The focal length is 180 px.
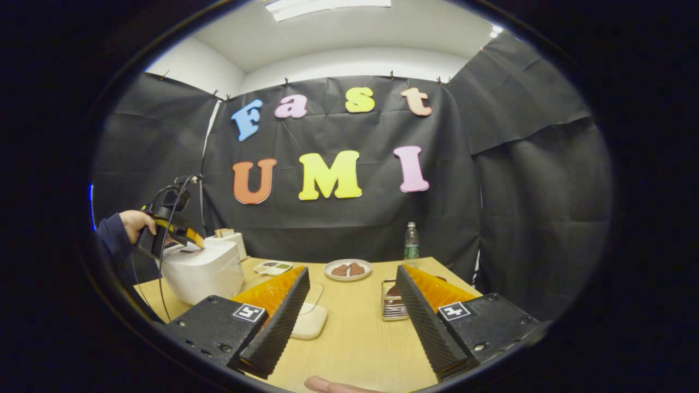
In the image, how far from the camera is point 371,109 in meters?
1.010

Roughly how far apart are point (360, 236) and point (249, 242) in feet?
2.161

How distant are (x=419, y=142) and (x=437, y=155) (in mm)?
140

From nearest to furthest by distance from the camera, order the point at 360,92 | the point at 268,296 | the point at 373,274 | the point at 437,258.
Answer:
the point at 268,296 → the point at 373,274 → the point at 437,258 → the point at 360,92

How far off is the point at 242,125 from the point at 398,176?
3.580ft

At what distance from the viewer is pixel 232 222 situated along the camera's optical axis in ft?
2.836

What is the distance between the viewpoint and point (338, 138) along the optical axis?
3.294 feet

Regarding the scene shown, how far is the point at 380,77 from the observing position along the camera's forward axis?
102.3cm

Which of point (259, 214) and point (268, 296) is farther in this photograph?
point (259, 214)

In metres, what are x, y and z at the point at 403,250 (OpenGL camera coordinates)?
(0.306, -0.329, -0.925)

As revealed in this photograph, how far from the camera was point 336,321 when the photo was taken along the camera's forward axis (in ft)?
1.145

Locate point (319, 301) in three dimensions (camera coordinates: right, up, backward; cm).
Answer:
(-9.6, -36.6, -46.1)

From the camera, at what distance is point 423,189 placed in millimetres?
931

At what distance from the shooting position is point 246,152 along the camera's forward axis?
36.38 inches

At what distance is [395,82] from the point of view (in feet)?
3.353

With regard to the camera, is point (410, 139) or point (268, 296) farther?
point (410, 139)

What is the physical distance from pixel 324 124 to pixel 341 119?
11.2 cm

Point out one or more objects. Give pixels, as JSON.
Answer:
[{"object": "counter", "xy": [354, 333]}]
